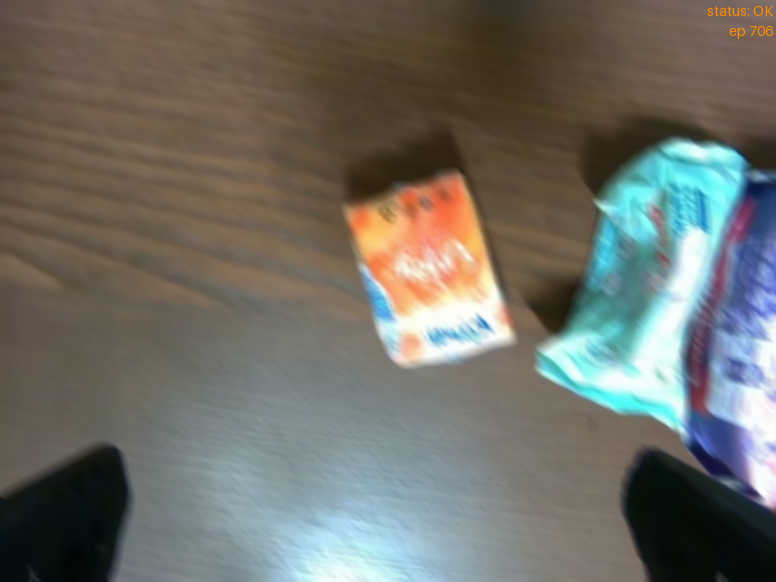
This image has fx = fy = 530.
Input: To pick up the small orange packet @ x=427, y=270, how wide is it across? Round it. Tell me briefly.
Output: Maybe 2 in.
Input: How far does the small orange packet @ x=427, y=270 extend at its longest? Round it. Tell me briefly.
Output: 3 in, roughly.
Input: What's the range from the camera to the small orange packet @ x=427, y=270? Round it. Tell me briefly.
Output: Depth: 8 in.
